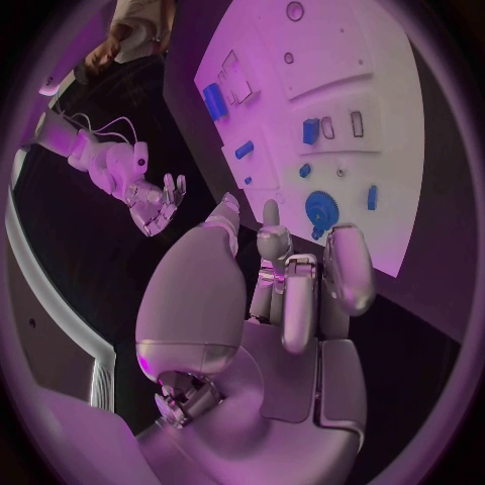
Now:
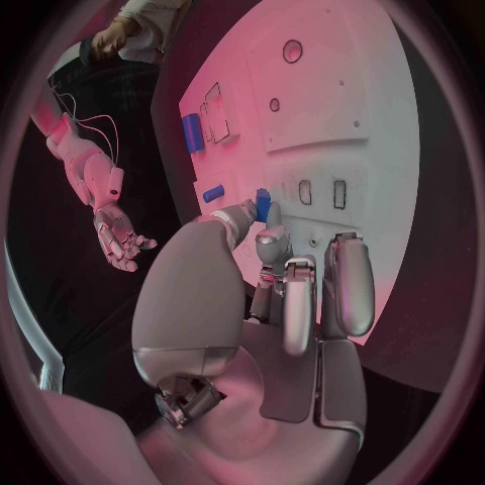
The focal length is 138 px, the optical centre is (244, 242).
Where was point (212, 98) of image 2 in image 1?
[229, 65]
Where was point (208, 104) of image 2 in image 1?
[226, 71]
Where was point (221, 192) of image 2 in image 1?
[251, 147]
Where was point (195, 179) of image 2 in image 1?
[222, 144]
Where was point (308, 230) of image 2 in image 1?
[335, 162]
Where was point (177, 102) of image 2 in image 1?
[192, 79]
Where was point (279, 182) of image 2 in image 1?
[303, 124]
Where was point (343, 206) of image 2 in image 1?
[361, 134]
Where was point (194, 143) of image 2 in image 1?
[218, 110]
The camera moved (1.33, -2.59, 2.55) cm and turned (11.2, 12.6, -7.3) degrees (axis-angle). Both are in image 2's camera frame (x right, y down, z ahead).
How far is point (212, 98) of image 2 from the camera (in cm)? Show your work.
Same point in image 1: (229, 65)
Lens distortion: too large to triangulate
Depth by eye ≈ 15.1 cm
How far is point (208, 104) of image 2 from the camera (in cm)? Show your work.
Same point in image 1: (226, 71)
Lens distortion: too large to triangulate
Depth by eye ≈ 16.2 cm
